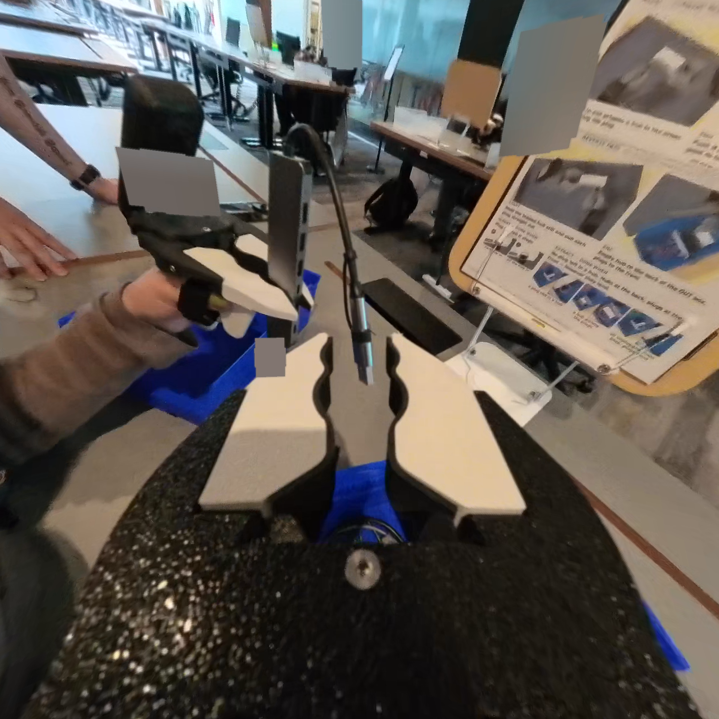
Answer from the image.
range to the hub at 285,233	20.1 centimetres
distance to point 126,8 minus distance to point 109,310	394.1 centimetres
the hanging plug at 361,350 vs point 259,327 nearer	the hanging plug at 361,350
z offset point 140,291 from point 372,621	20.7 centimetres
